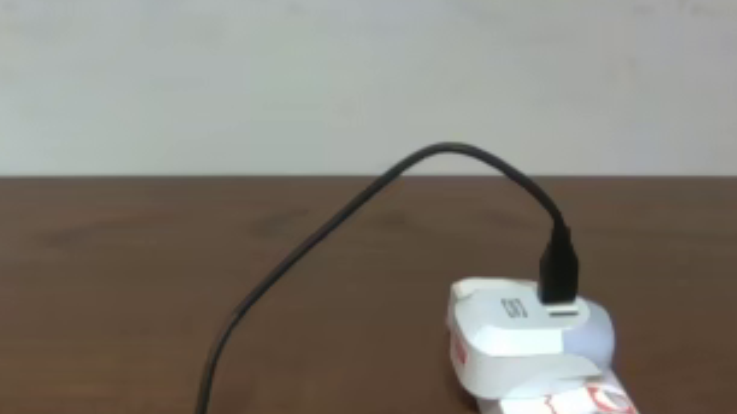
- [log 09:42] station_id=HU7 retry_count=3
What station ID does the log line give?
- HU7
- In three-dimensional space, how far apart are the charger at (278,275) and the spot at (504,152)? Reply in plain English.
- Somewhere around 26.4 cm.
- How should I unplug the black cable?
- Hold the white device steady and pull the plug straight out by its body, not by the cord.
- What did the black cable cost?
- Can't tell from the photo.
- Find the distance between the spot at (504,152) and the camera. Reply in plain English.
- I'd estimate 64.7 cm.
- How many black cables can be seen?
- Just one.
